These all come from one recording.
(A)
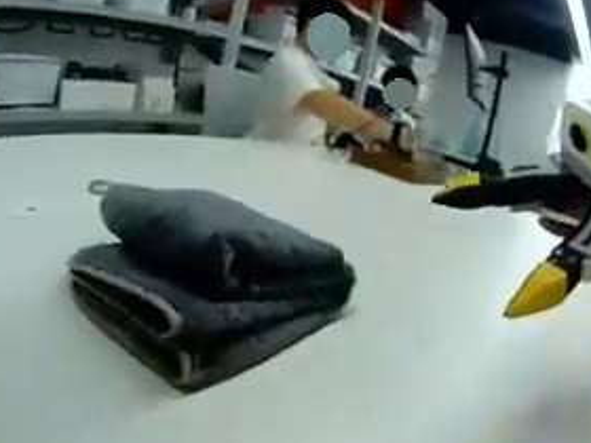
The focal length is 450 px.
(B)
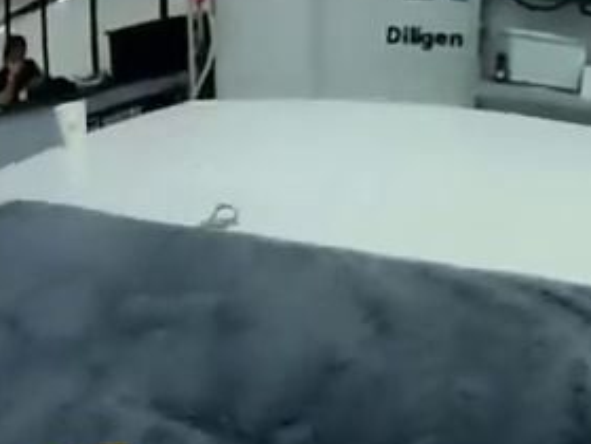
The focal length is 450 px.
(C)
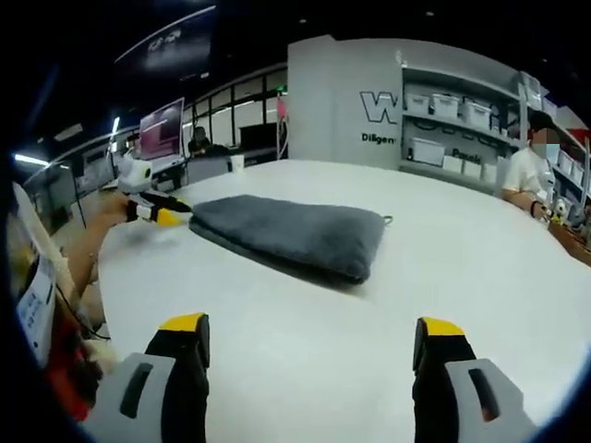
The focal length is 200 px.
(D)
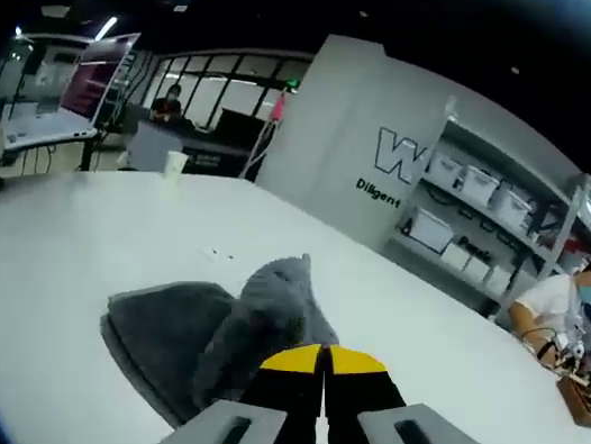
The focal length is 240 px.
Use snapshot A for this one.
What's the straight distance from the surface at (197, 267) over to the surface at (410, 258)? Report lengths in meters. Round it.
~0.4m.
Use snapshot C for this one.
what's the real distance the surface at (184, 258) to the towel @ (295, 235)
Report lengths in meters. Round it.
~0.2m.
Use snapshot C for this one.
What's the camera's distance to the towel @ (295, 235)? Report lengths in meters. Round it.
~0.3m.
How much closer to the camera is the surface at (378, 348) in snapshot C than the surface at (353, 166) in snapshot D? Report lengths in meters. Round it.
2.4m.
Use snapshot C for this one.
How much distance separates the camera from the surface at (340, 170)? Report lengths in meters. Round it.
~0.9m.
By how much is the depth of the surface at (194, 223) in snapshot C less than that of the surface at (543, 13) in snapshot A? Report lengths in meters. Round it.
4.0m.
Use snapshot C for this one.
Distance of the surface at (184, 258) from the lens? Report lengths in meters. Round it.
~0.3m.
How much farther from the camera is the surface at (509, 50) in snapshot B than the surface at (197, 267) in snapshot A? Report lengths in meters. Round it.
1.6m.
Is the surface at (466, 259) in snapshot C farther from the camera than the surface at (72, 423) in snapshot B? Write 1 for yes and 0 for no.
1
